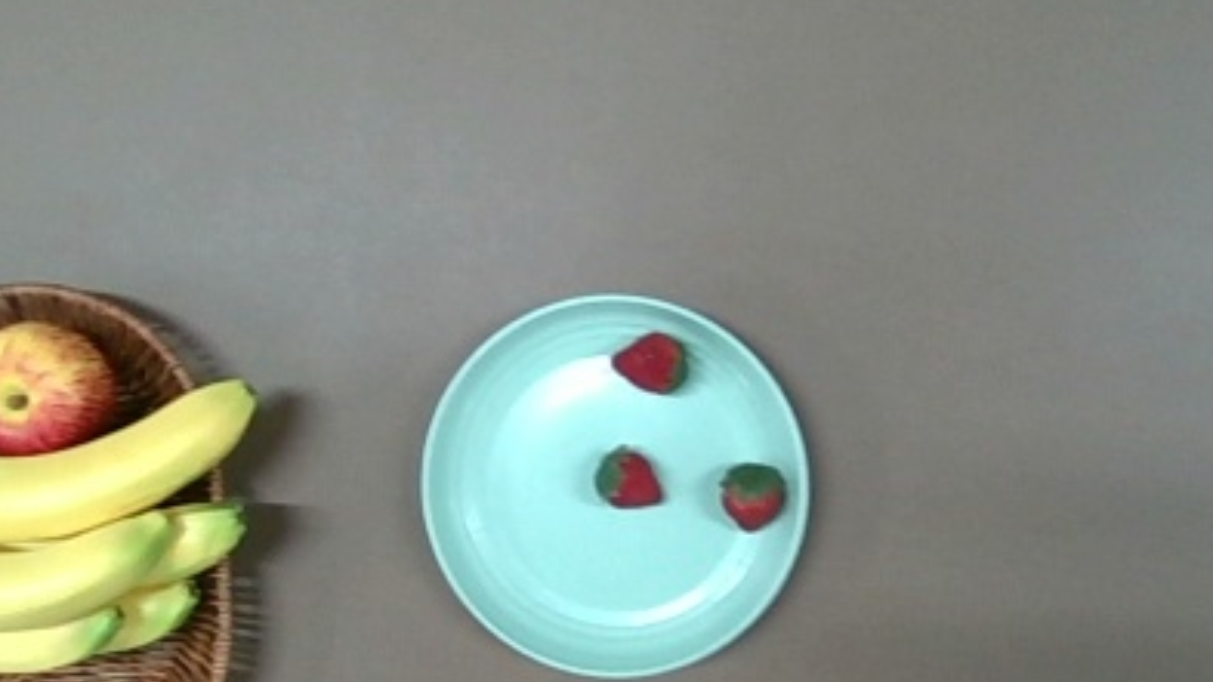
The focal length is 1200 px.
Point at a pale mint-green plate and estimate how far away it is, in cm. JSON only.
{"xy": [594, 587], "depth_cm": 64.3}
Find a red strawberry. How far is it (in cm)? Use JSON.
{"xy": [649, 362], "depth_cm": 60.3}
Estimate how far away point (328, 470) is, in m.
0.659
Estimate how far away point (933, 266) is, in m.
0.612
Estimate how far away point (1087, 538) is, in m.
0.618
